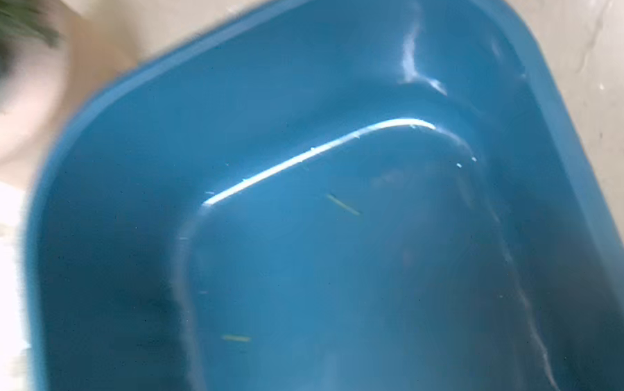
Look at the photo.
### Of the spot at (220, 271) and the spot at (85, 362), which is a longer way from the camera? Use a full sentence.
Of the spot at (220, 271) and the spot at (85, 362), the one with the larger depth is the spot at (220, 271).

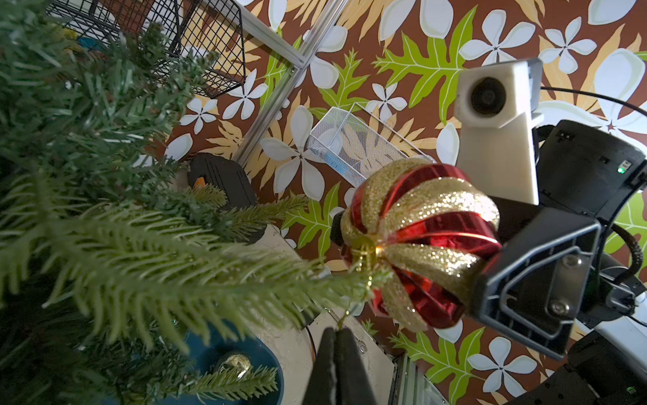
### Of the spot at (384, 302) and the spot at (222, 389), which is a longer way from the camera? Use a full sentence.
Of the spot at (384, 302) and the spot at (222, 389), the one with the larger depth is the spot at (222, 389).

